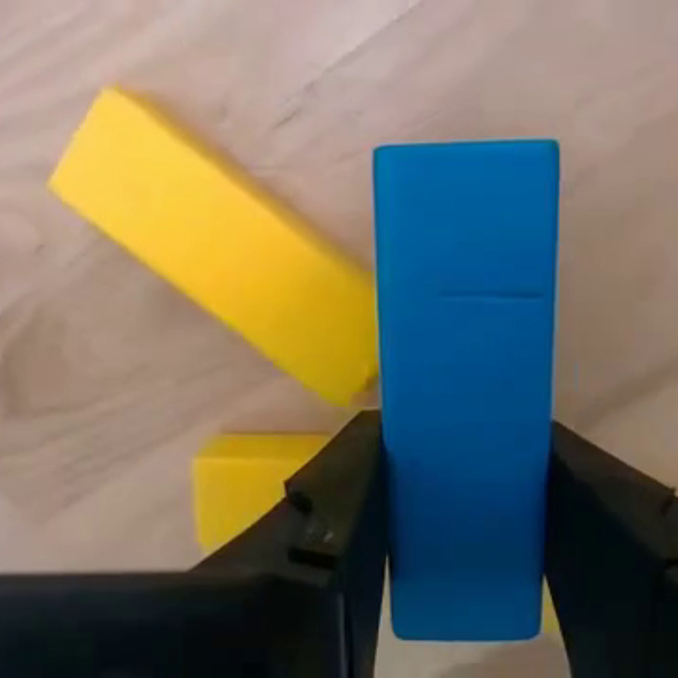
[request] Jaw opening for the on-edge blue block at pixel 466,194?
[reply] approx. 24mm
[request] Is the on-edge blue block at pixel 466,194 nearer the camera than the yellow block at pixel 140,177, or is it the reverse?
[reply] the on-edge blue block
[request] The on-edge blue block at pixel 466,194, length end to end?
[reply] approx. 75mm
